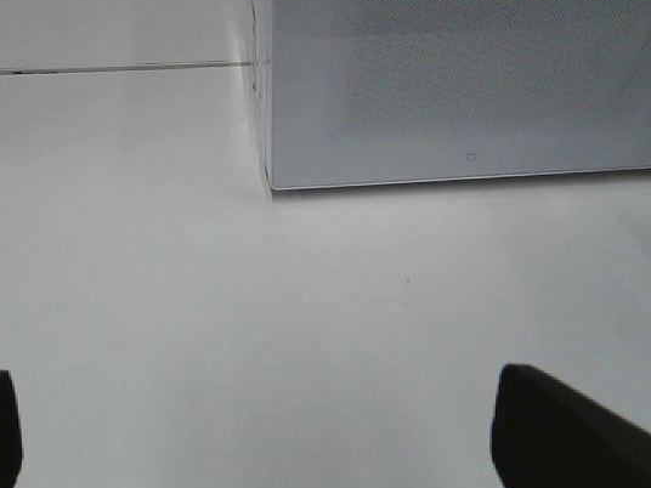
How long is a straight line from the fingertips to the white microwave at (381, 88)? Use a full sentence.
Measured from the fingertips, the white microwave is 379 millimeters away.
